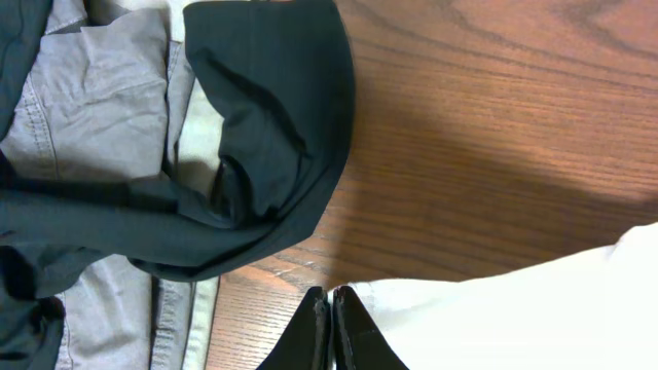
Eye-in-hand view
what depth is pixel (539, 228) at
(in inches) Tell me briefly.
Somewhere near 10.3 in.
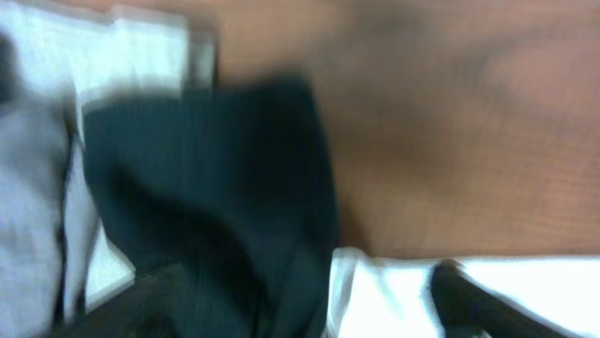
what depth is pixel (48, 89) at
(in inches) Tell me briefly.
Somewhere near 7.4 in.
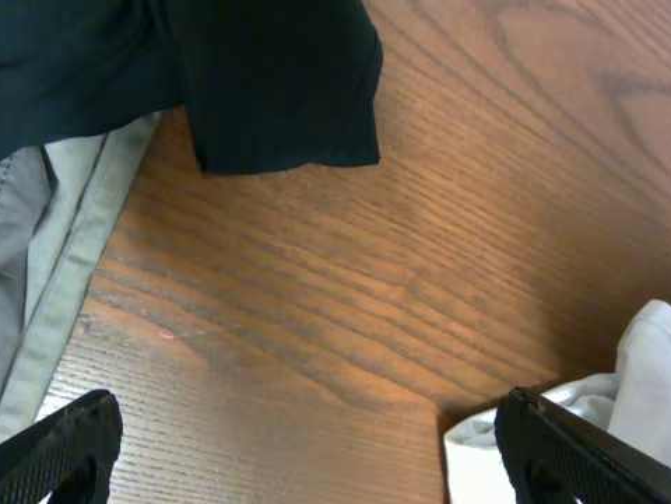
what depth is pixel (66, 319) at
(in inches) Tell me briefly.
Somewhere near 7.5 in.
